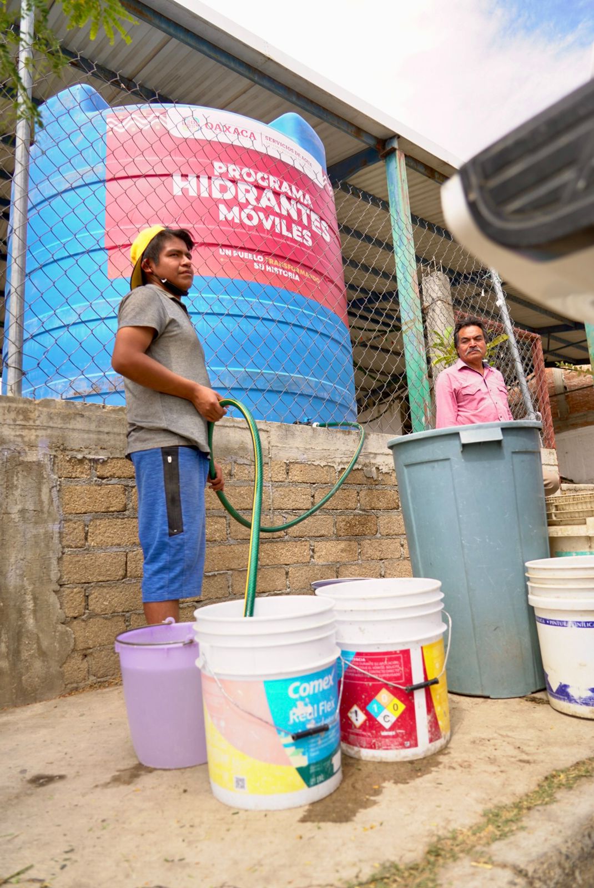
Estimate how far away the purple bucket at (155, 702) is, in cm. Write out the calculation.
Edges: (154, 625), (179, 768)
True size ≈ 37.3 cm
Size in the image = √((179 − 154)² + (768 − 625)²) = 145 px
Focal length ≈ 590 px
Depth = focal length × true size / size in the image = 590 × 37.3 / 145 = 151.8 cm
